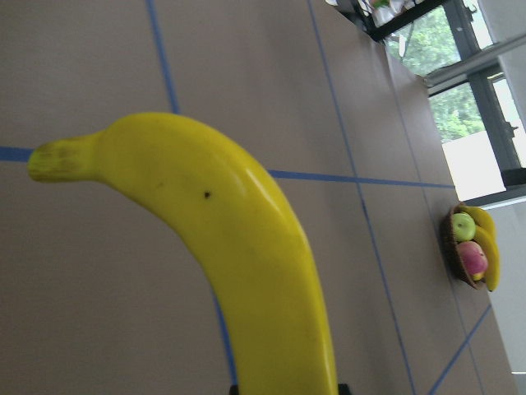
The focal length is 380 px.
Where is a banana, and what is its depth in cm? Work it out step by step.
Pixel: (174, 164)
Edges: (105, 129), (334, 366)
Span in pixels = √((334 - 105)² + (366 - 129)²) = 330 px
Actual span ≈ 11.4 cm
Distance from the camera = focal length · actual span / span in pixels = 380 · 11.4 / 330 = 13.1 cm
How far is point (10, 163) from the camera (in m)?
0.259
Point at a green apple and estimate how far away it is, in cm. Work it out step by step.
Pixel: (464, 226)
Edges: (462, 212), (466, 240)
Span in pixels = √((466 - 462)² + (240 - 212)²) = 28 px
Actual span ≈ 6.9 cm
Distance from the camera = focal length · actual span / span in pixels = 380 · 6.9 / 28 = 93.6 cm
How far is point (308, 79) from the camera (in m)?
0.606
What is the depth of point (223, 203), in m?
0.119
